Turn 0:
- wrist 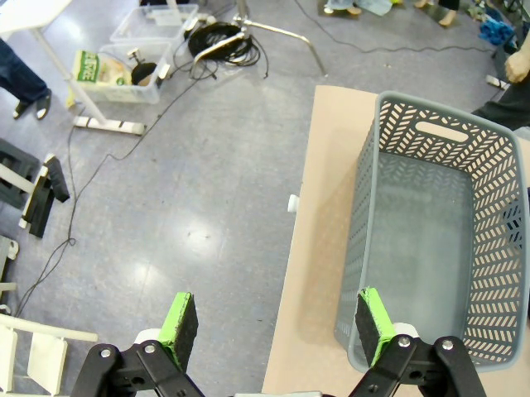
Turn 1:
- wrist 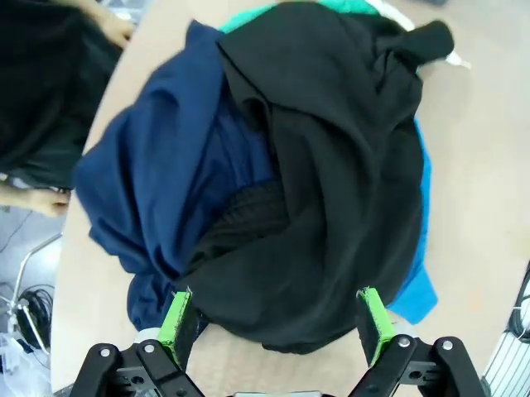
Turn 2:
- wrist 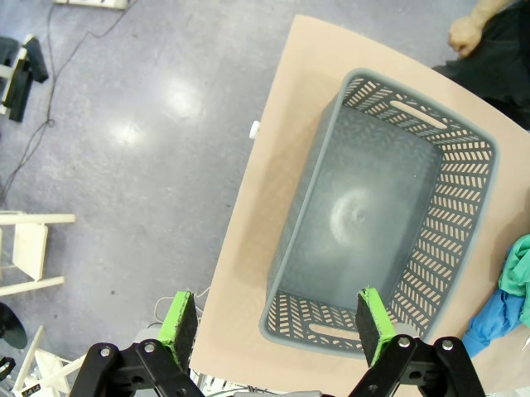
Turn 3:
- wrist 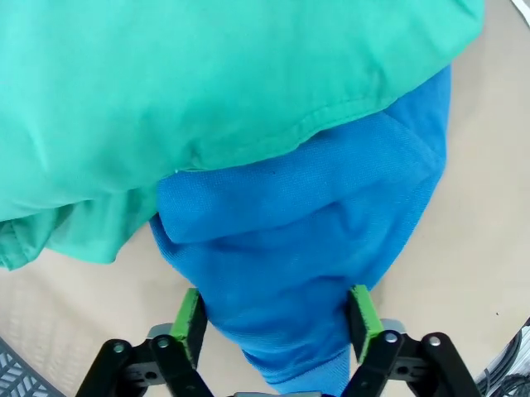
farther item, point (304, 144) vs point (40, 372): Point (40, 372)
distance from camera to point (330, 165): 12 cm
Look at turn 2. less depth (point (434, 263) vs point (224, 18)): Point (434, 263)
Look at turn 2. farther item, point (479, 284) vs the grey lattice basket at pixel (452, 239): Point (479, 284)
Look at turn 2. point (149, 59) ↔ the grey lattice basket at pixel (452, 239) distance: 135 cm
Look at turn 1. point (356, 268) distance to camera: 19 cm
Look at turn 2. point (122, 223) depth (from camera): 129 cm
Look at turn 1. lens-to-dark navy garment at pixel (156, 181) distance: 20 cm
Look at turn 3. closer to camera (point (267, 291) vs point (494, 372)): Point (267, 291)
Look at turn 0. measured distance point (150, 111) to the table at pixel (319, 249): 148 cm
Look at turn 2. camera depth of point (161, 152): 125 cm
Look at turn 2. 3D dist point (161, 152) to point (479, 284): 123 cm
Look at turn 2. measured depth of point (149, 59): 121 cm
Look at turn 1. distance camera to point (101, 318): 34 cm
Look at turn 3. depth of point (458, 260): 17 cm
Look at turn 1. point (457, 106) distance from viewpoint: 29 cm
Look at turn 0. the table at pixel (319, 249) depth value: 39 cm
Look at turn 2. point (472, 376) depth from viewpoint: 7 cm
